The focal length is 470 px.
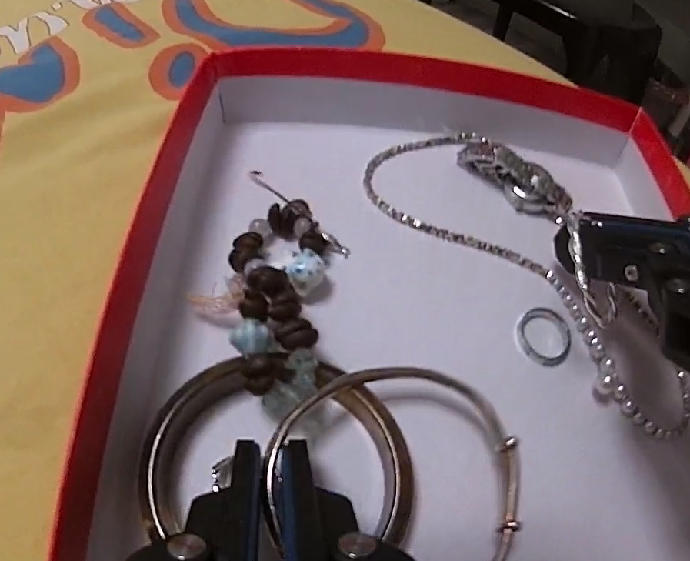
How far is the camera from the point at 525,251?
17.8 cm

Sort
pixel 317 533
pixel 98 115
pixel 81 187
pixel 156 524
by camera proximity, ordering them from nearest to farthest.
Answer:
pixel 317 533, pixel 156 524, pixel 81 187, pixel 98 115

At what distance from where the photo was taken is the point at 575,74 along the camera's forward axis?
2.361 ft

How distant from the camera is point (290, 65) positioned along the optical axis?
0.186 metres

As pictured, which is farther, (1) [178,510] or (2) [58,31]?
(2) [58,31]

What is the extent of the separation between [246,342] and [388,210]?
0.084m

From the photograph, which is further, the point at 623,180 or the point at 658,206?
the point at 623,180

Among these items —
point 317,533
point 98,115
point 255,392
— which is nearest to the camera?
point 317,533

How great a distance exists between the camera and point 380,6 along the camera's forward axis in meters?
0.321

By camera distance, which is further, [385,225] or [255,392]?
[385,225]

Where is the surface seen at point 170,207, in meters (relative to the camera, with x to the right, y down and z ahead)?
(-0.057, -0.025, 0.147)

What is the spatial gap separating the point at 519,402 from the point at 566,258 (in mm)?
55

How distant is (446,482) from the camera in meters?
0.125

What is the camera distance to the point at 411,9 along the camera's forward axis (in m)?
0.332

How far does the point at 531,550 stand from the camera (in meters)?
0.115

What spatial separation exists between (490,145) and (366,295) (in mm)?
99

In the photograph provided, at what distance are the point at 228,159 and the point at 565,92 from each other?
0.155 m

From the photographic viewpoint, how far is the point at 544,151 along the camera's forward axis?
212 millimetres

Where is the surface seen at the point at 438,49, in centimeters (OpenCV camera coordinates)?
(6.5, -14.9, 27.7)

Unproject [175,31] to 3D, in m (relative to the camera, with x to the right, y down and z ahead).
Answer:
(-0.099, -0.158, 0.253)

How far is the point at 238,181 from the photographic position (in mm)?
184

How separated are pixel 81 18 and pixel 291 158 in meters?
0.243

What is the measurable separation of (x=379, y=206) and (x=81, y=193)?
0.405 feet
